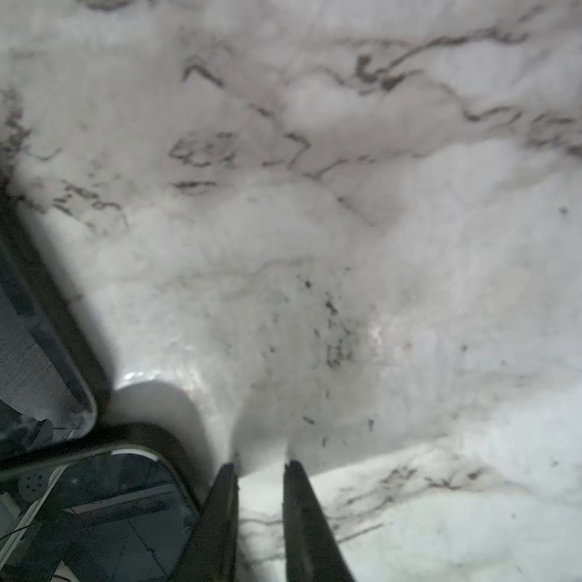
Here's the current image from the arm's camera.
Q: Looking at this frame, should the TCP go left to align with the phone near column 81, row 524? Return a boolean.
A: true
